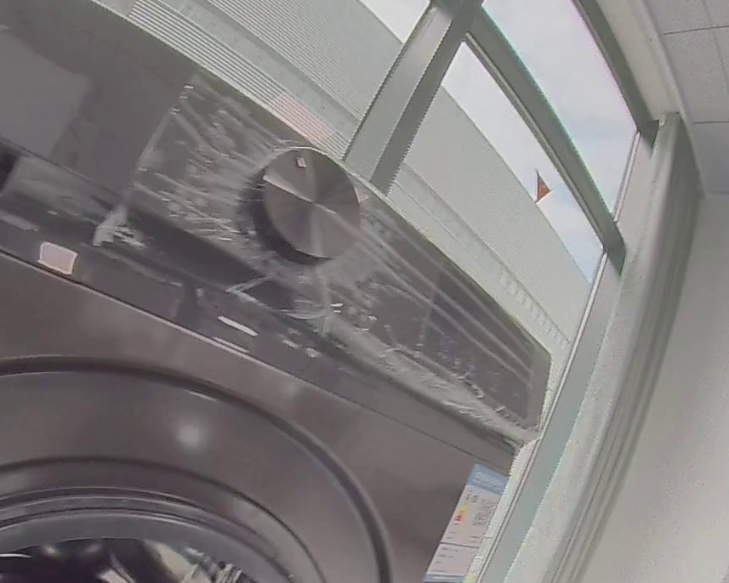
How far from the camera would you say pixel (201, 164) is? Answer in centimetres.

20.5 cm

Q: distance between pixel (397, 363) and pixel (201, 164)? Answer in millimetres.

158 mm

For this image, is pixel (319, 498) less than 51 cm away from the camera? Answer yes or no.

yes

